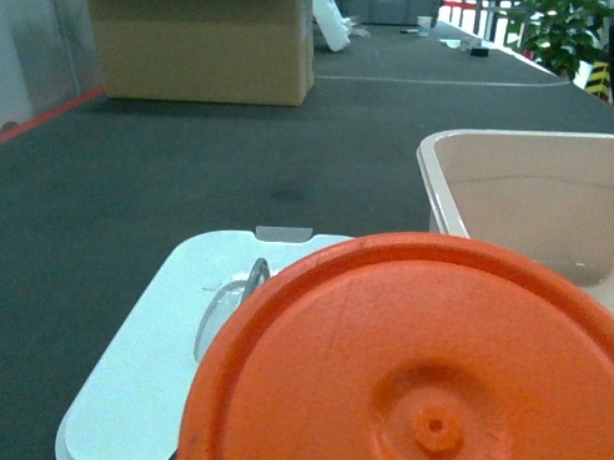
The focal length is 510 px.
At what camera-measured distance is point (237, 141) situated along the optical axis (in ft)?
3.152

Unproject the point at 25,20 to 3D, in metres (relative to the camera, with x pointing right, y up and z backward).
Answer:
(-0.572, 0.426, -1.098)

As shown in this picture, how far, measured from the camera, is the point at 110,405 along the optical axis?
36.8cm

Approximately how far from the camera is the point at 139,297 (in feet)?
1.683

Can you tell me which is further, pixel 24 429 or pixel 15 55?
pixel 15 55

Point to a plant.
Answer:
[563,13]

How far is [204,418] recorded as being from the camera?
7.4cm

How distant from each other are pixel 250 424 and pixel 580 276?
0.511 metres

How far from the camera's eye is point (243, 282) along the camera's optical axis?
49.9 centimetres

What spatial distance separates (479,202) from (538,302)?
43.8 centimetres

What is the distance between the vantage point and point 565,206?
48.7cm

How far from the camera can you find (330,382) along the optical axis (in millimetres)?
76

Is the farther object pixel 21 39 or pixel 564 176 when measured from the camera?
pixel 21 39

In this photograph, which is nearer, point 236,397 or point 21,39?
point 236,397

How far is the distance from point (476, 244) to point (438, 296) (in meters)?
0.010

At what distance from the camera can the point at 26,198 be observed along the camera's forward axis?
73.1 cm

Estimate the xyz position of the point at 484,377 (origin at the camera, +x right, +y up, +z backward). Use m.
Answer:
(0.027, -0.023, -0.075)
